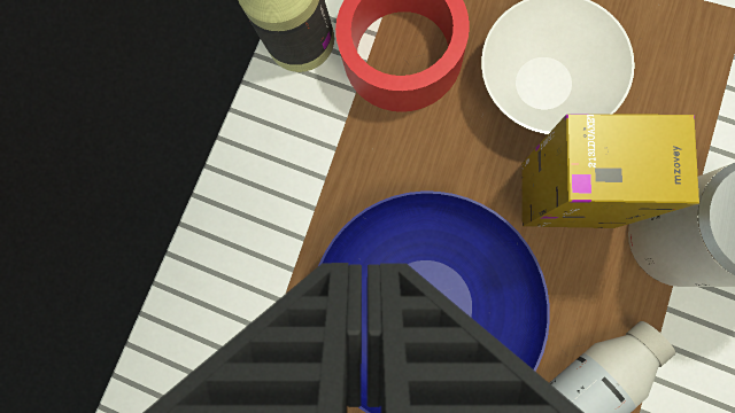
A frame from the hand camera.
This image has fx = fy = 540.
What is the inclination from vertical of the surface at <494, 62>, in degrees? 36
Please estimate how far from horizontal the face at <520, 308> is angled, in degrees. 40
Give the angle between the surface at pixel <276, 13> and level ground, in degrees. 57
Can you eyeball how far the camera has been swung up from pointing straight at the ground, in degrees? 10
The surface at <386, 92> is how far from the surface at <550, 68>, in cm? 13.9
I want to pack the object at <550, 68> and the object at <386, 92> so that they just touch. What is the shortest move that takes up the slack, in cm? 1.3
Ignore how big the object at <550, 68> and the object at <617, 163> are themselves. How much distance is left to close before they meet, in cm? 1.1
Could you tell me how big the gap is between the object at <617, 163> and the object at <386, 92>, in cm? 8.3
